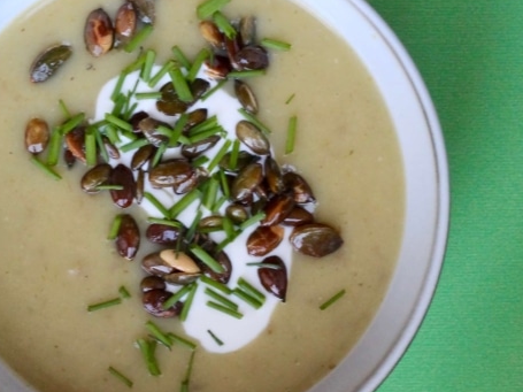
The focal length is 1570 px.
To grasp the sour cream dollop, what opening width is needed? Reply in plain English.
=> The sour cream dollop has a width of 1.5 inches.
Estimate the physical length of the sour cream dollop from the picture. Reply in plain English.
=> Along its longest axis, the sour cream dollop measures 3.3 inches.
